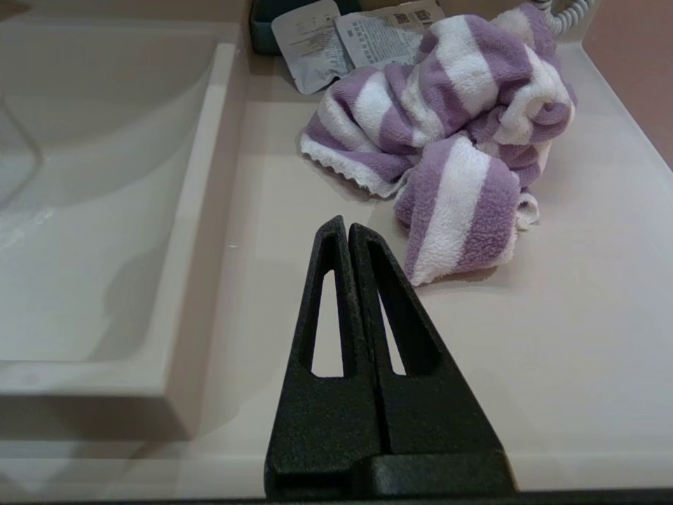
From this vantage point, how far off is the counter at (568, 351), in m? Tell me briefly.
Estimated at 0.275 meters.
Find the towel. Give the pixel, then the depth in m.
(449, 147), 0.284 meters
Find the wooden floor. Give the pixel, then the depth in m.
The camera can't see the wooden floor from here.
